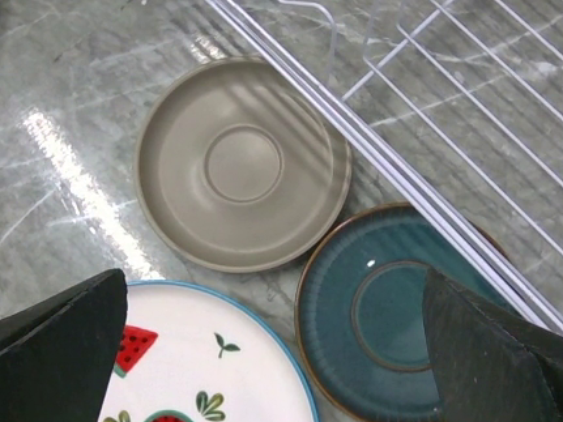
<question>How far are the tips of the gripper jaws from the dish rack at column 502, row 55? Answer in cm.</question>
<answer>27.9 centimeters</answer>
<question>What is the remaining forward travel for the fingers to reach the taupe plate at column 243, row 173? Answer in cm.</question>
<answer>16.6 centimeters</answer>
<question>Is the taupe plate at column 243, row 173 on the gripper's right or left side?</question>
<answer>left</answer>
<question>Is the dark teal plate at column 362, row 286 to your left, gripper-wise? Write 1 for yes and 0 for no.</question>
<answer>0</answer>
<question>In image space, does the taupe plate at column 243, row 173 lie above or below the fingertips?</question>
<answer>above</answer>
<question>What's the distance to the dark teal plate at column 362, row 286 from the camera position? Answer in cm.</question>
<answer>32.8 centimeters</answer>
